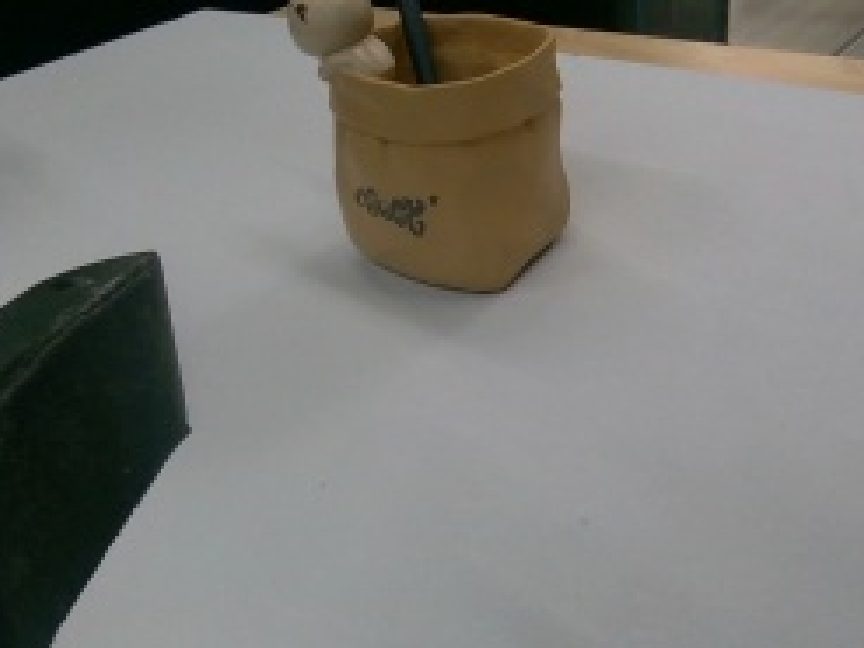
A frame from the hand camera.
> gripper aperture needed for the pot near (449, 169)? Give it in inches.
About 3.0 inches, judging by the image.
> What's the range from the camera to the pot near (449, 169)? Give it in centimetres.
I'd say 23.8 centimetres.
